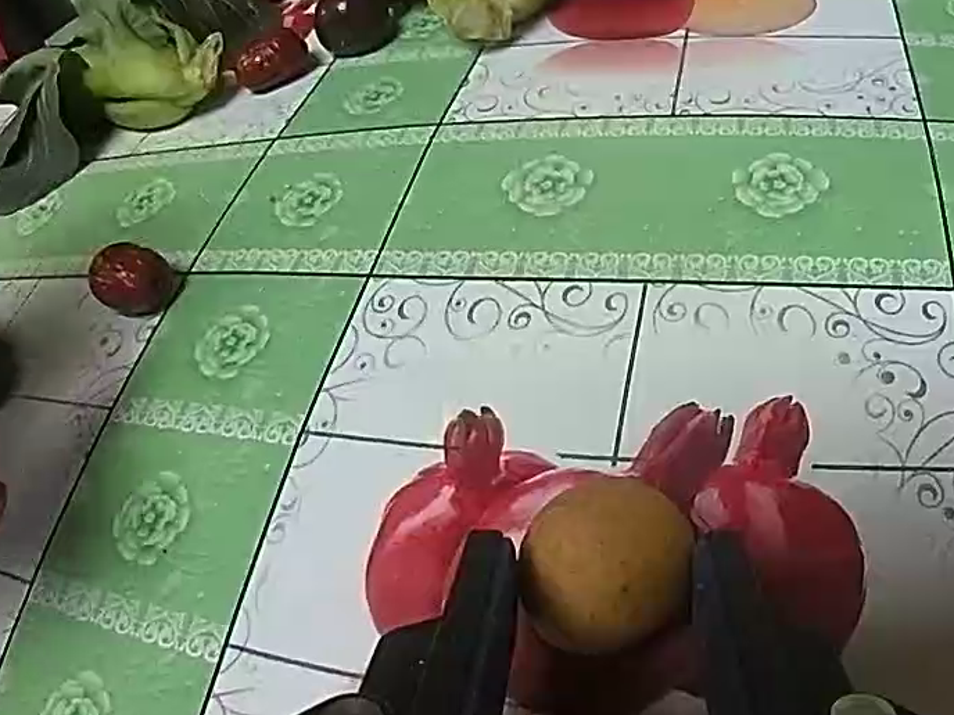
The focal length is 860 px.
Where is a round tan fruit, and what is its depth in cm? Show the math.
Position in the image: (610, 543)
Endpoints: (607, 477), (607, 653)
Span in pixels = 653 - 477 = 176 px
Real span ≈ 2.6 cm
Depth = focal length × real span / span in pixels = 860 × 2.6 / 176 = 12.7 cm
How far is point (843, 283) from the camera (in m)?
0.179
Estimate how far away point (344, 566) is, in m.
0.152
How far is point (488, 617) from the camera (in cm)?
9.9
